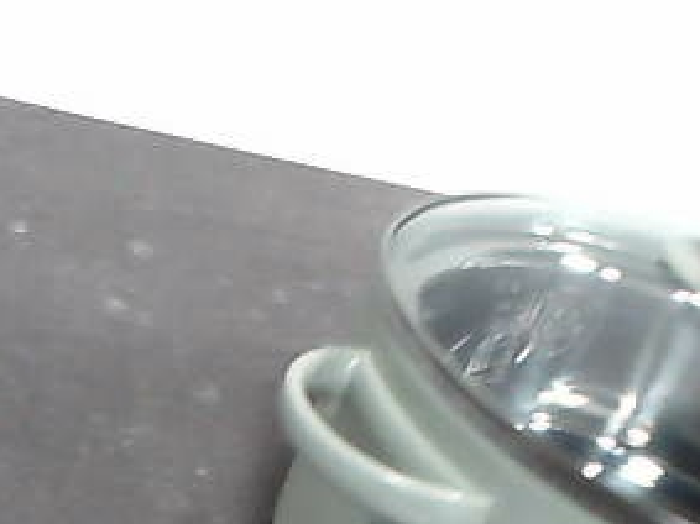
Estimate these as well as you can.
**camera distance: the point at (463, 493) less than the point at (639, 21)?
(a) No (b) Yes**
(b)

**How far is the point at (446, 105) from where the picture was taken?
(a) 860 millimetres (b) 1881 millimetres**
(a)

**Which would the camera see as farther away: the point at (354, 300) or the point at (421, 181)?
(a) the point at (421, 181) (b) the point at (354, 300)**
(a)

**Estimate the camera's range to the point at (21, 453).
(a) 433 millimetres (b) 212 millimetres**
(a)

